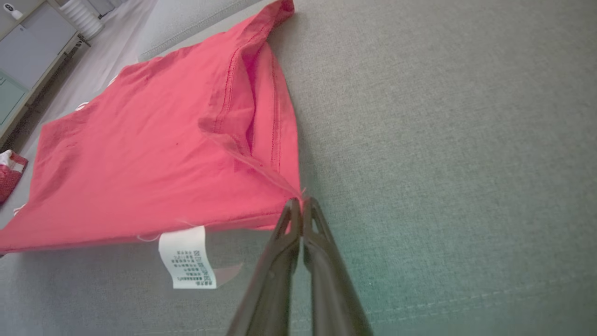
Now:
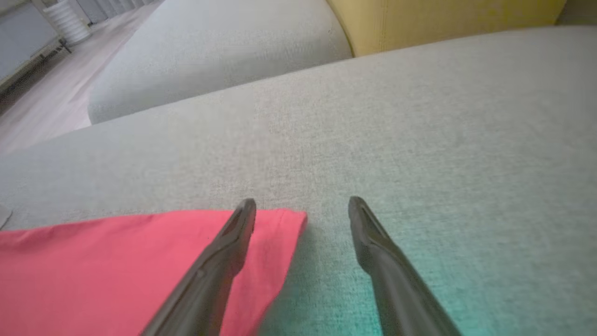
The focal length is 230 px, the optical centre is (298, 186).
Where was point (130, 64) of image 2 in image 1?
[165, 18]
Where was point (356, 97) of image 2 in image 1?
out of view
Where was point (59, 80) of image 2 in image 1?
[88, 71]
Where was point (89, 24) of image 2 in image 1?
[99, 17]
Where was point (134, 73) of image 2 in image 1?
[170, 24]
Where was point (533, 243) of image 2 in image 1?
[403, 12]
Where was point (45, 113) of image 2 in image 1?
[84, 99]
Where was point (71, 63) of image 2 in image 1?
[93, 54]
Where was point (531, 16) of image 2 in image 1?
out of view
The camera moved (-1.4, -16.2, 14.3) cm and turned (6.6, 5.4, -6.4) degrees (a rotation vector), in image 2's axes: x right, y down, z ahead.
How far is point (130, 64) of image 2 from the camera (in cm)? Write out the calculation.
Same point in image 1: (165, 18)
Lens distortion: small
With the camera's turn undone = (165, 18) rotated by (-6.6, -5.4, 6.4) degrees = (165, 34)
Shift in x = 165 - 130 = 35 px
Pixels from centre = 165 - 298 = -133 px
Depth = (focal length × move right - pixels from centre × move ahead) / shift = (230 × (-1.4) - (-133) × 14.3) / 35 = (-322 - (-1901.9)) / 35 = 1579.9 / 35 = 45.1 cm
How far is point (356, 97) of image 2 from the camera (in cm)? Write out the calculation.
Same point in image 1: out of view, so can't triangulate
Estimated depth ≈ 19.7 cm
